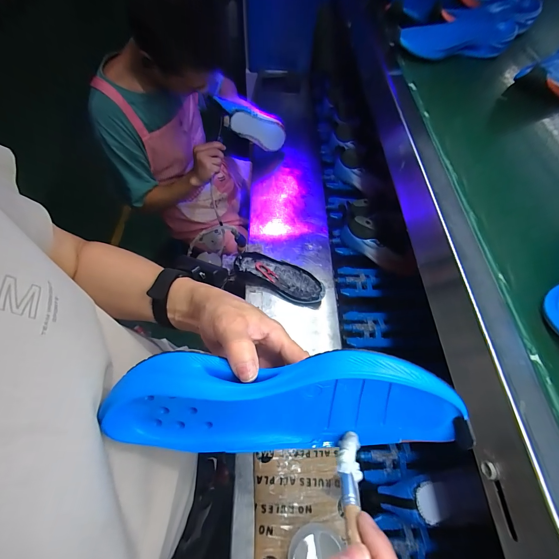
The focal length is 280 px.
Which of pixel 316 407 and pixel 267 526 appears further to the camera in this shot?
pixel 267 526

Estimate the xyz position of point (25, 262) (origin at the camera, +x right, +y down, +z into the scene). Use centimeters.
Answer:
(-18.3, -1.2, 20.4)

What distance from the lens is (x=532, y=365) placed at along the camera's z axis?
0.29 m

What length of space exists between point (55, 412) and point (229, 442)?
132 millimetres

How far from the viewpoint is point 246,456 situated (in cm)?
56.6

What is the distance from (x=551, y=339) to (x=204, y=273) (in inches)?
15.68

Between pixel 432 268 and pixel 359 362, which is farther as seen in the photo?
pixel 432 268

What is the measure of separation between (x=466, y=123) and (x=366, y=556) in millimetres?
668

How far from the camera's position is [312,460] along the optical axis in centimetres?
55.5

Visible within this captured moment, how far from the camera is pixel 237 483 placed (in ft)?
1.79

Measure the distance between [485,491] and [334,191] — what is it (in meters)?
0.91

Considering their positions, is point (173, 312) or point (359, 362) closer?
point (359, 362)

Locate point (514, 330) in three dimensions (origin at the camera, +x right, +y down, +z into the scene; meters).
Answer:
(0.256, 0.055, 0.307)

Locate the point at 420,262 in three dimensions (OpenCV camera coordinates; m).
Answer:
(0.396, -0.047, 0.795)

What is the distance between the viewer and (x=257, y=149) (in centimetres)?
95.6

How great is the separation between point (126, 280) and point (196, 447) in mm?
216

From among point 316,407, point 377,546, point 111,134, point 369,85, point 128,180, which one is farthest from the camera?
point 369,85

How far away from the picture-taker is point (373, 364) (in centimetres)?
20.9

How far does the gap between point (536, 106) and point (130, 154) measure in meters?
0.93

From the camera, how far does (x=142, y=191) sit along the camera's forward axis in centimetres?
83.2

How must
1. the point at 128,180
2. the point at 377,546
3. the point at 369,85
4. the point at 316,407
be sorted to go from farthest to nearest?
1. the point at 369,85
2. the point at 128,180
3. the point at 316,407
4. the point at 377,546

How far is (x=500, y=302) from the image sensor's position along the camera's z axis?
1.063 feet

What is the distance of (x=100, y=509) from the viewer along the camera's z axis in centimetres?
19.7
